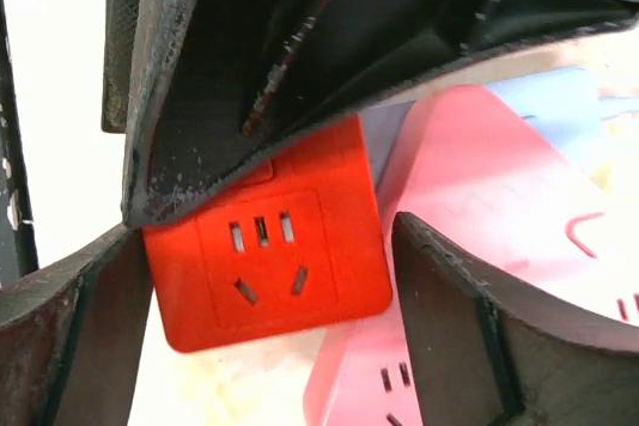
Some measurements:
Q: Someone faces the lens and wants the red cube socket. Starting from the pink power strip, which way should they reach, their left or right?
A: right
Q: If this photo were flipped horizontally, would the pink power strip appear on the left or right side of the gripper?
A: left
